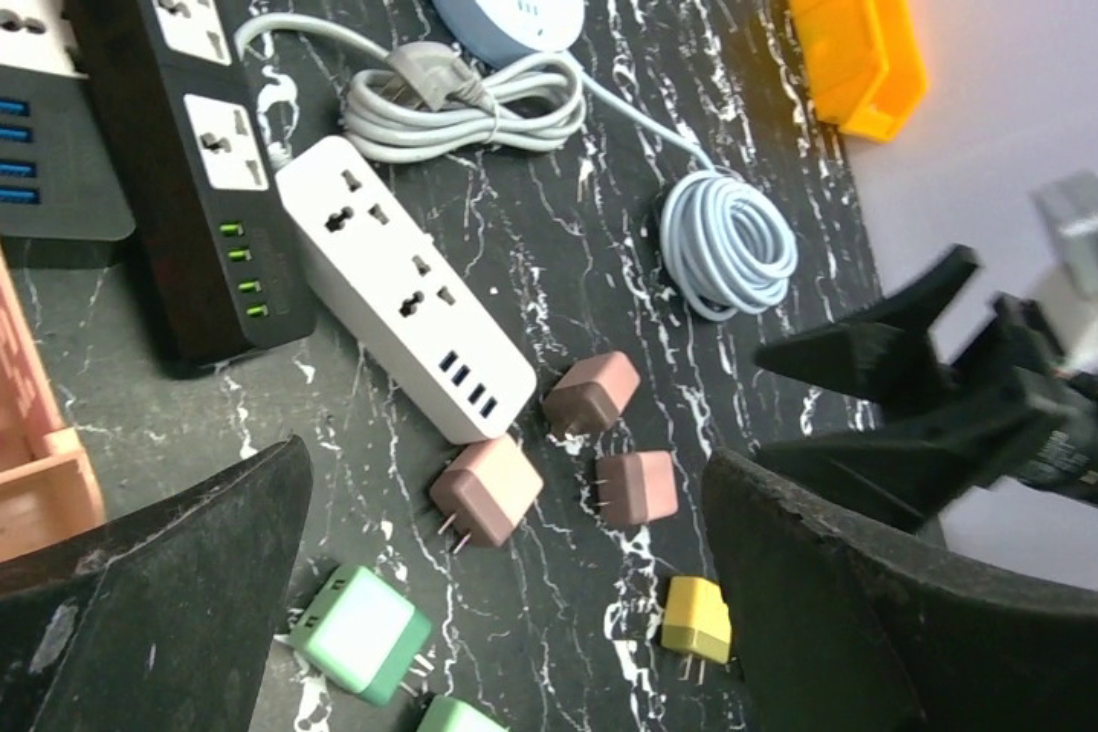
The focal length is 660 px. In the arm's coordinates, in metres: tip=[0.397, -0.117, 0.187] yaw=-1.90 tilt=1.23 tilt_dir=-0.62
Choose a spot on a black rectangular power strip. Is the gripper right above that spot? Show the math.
Black rectangular power strip: pixel (168, 87)
Going straight down, the gripper lands at: (246, 492)
Error right in the image ≈ -0.061 m
Error up in the image ≈ 0.131 m
Image right, in the arm's axes = (cos(yaw), sin(yaw)) = (cos(-1.90), sin(-1.90)) = (-0.323, -0.946)
Image up, in the arm's axes = (-sin(yaw), cos(yaw)) = (0.946, -0.323)
Move = error right × image right + error up × image up = -0.061 × (-0.323, -0.946) + 0.131 × (0.946, -0.323) = (0.144, 0.015) m
Goal = tip + move = (0.397, -0.117) + (0.144, 0.015) = (0.541, -0.102) m
Distance to move = √(0.144² + 0.015²) = 0.145 m
Lined up (within 0.02 m)? 0.145 ≥ 0.02, so no
